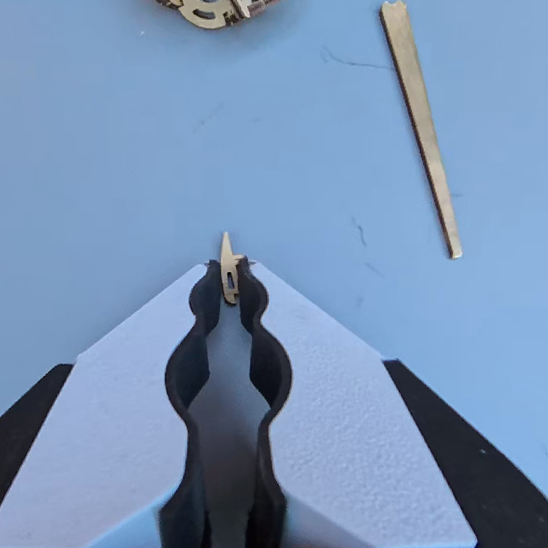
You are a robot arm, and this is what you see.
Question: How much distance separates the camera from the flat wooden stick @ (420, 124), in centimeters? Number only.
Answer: 17.3

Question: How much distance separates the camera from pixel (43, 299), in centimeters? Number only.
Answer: 15.3

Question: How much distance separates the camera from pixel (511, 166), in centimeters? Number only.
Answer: 17.3

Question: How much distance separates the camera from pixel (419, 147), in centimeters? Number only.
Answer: 17.3

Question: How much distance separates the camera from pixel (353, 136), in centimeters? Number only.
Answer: 17.5

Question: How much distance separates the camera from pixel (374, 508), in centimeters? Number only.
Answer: 6.8

